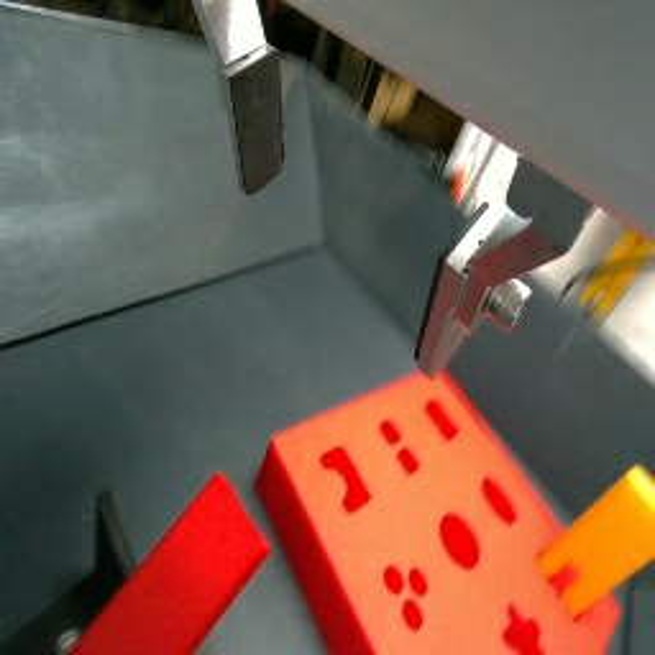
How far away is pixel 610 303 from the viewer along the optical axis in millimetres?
471

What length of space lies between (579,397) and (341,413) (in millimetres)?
295

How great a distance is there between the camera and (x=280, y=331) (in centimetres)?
46.7

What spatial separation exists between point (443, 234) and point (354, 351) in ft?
0.55

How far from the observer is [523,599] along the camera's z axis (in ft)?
1.02

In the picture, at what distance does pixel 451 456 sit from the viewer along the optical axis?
0.38 meters

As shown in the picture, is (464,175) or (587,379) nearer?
(587,379)

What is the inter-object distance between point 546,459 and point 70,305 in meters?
0.53

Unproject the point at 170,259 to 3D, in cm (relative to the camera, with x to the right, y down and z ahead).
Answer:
(-16.1, -5.5, 42.7)

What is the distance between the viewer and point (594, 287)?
48.1 centimetres

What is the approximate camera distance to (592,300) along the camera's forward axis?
0.48 meters

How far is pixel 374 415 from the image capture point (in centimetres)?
36.8

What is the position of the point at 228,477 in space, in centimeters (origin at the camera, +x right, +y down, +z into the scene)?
(-7.6, 9.4, 33.4)

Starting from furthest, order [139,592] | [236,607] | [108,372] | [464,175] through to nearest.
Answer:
1. [464,175]
2. [108,372]
3. [236,607]
4. [139,592]

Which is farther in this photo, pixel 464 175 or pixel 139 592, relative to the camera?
pixel 464 175

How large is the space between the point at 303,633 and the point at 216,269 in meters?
0.30

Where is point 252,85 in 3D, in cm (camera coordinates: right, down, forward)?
(-2.4, -6.5, 14.1)

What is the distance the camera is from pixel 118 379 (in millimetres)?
348

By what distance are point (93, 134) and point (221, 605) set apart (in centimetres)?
35.0

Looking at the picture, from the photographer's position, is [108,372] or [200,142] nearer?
[108,372]

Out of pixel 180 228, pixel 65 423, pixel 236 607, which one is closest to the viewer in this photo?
pixel 236 607

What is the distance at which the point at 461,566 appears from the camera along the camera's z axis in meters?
0.32

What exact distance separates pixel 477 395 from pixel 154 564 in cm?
42.8
